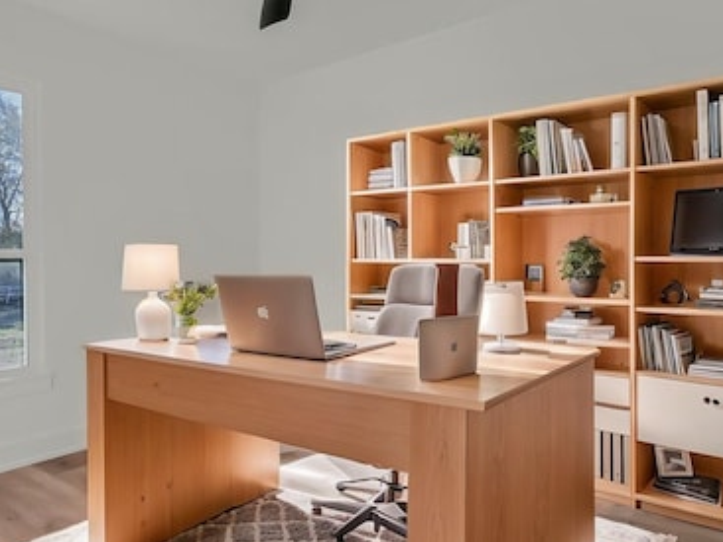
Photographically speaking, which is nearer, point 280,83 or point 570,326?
point 570,326

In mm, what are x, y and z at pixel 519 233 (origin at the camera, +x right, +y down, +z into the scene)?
(880, -214, 3427)

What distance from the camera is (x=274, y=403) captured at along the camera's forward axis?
1.76 meters

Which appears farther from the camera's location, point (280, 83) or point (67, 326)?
point (280, 83)

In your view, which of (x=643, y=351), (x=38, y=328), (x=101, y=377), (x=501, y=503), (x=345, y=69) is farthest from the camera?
(x=345, y=69)

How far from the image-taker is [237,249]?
464 cm

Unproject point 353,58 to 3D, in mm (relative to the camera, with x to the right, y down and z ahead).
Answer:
(-63, -1504, 4216)

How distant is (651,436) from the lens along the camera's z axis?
2.77 meters

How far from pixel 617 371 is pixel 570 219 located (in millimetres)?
827

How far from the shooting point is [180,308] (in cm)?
231

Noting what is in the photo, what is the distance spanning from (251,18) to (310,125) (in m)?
1.12

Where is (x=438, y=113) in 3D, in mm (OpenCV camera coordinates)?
(478, -1000, 3814)

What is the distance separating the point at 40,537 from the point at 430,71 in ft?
10.7

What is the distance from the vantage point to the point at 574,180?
316 centimetres

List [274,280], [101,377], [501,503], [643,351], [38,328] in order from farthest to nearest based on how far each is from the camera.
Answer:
[38,328]
[643,351]
[101,377]
[274,280]
[501,503]

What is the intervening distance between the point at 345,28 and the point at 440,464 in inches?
117

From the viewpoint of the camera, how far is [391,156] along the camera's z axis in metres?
3.92

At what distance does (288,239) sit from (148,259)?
2414 millimetres

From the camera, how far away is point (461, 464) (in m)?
1.39

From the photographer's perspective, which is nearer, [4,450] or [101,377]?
[101,377]

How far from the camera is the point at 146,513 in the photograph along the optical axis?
2310mm

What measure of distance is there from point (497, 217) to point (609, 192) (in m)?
0.57

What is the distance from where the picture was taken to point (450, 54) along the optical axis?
374cm
